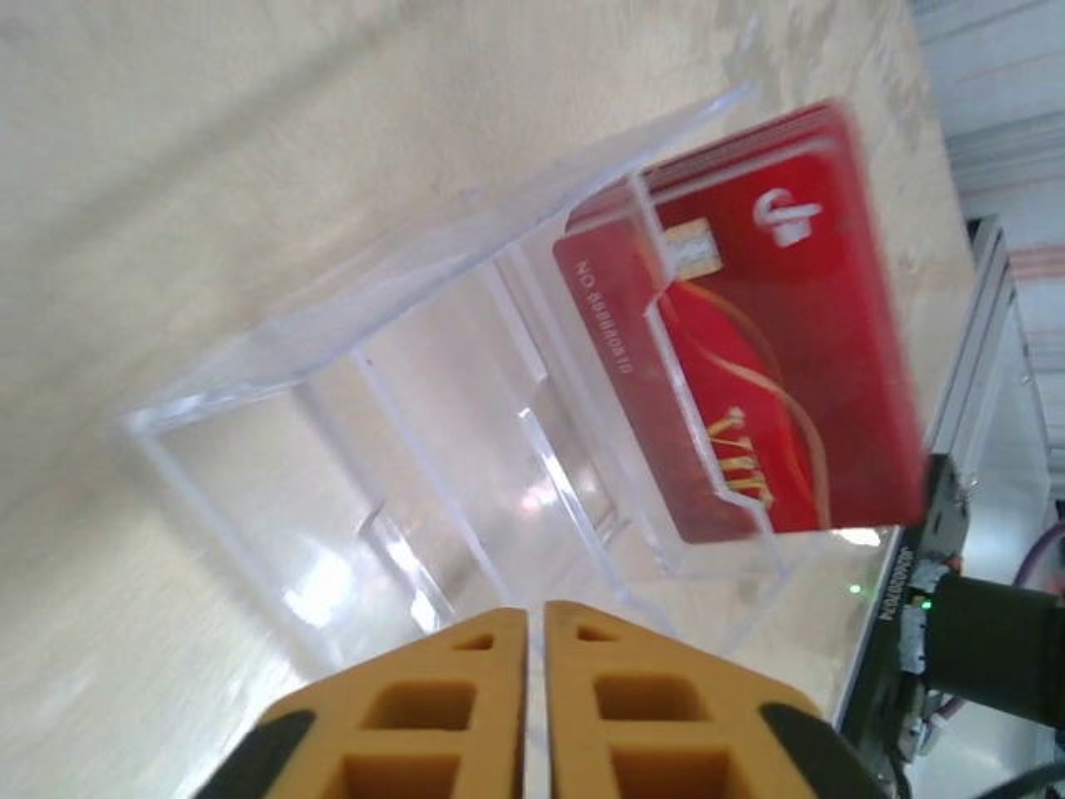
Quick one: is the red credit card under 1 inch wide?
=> no
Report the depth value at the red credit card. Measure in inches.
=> about 4.9 inches
